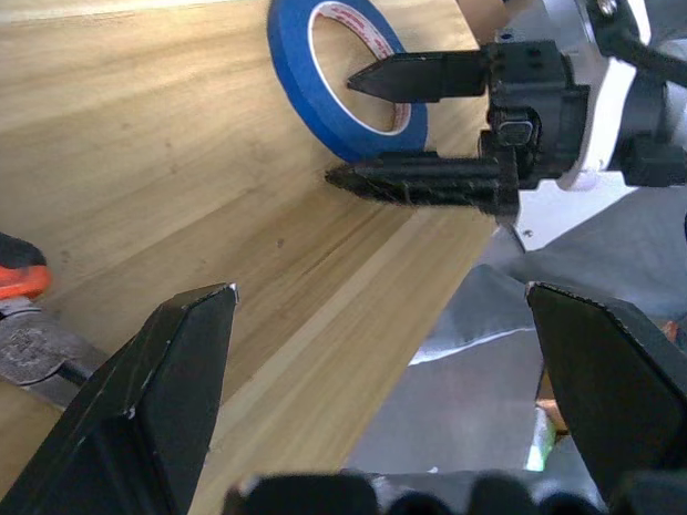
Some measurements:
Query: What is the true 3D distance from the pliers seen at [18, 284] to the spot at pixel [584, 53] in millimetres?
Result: 212 millimetres.
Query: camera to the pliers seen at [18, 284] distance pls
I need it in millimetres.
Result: 104 millimetres.
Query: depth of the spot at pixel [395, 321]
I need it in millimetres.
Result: 218 millimetres.
